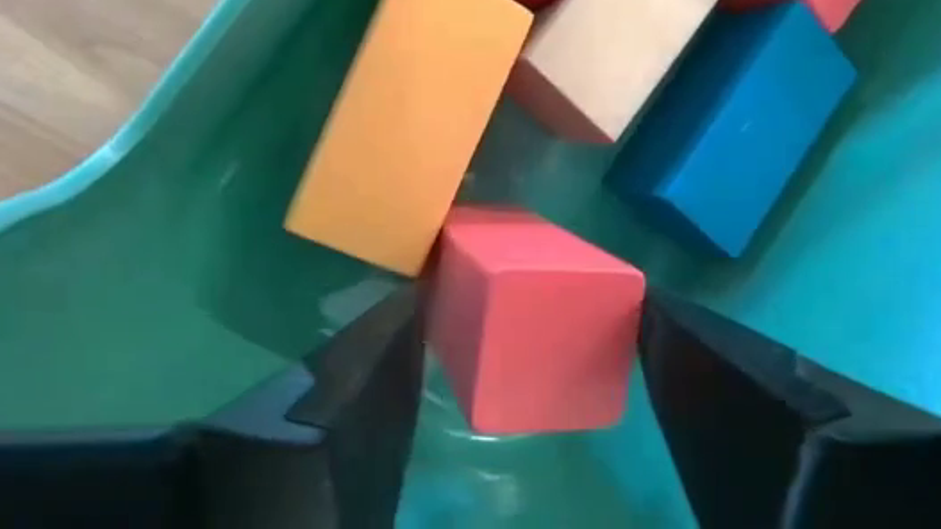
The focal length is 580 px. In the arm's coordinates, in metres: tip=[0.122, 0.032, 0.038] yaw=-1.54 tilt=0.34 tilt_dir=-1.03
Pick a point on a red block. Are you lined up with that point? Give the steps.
Red block: at (536, 324)
Spot straight below the gripper: (538, 308)
Gap right in the image ≈ -0.005 m
Gap up in the image ≈ 0.001 m
Image right, in the arm's axes = (cos(yaw), sin(yaw)) = (cos(-1.54), sin(-1.54)) = (0.031, -1.000)
Image up, in the arm's axes = (-sin(yaw), cos(yaw)) = (1.000, 0.031)
Move = gap right * image right + gap up * image up = -0.005 * (0.031, -1.000) + 0.001 * (1.000, 0.031) = (0.001, 0.005) m
Target = tip + move = (0.122, 0.032) + (0.001, 0.005) = (0.123, 0.037) m
Distance to move = sqrt(0.001^2 + 0.005^2) = 0.005 m
Lined up (within 0.02 m)? 0.005 < 0.02, so yes
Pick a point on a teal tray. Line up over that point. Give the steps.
Teal tray: at (134, 260)
Spot straight below the gripper: (538, 308)
Gap right in the image ≈ -0.077 m
Gap up in the image ≈ 0.005 m
Image right, in the arm's axes = (cos(yaw), sin(yaw)) = (cos(-1.54), sin(-1.54)) = (0.031, -1.000)
Image up, in the arm's axes = (-sin(yaw), cos(yaw)) = (1.000, 0.031)
Move = gap right * image right + gap up * image up = -0.077 * (0.031, -1.000) + 0.005 * (1.000, 0.031) = (0.003, 0.077) m
Target = tip + move = (0.122, 0.032) + (0.003, 0.077) = (0.125, 0.109) m
Distance to move = sqrt(0.003^2 + 0.077^2) = 0.077 m
Lined up already (within 0.02 m)? 0.077 >= 0.02, so no
